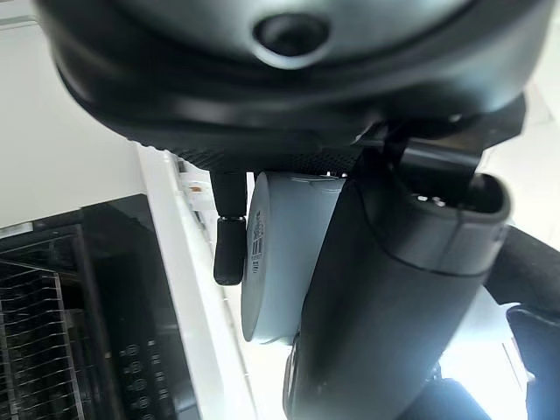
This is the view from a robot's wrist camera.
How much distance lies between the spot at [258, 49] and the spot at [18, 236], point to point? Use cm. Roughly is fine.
roughly 55 cm
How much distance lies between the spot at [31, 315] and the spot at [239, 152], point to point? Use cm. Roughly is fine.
roughly 51 cm
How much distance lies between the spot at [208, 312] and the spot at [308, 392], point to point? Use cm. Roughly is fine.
roughly 36 cm
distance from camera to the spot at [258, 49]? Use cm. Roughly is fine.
roughly 4 cm
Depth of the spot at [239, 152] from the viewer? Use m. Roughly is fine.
roughly 0.09 m
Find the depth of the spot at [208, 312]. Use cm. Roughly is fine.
roughly 40 cm
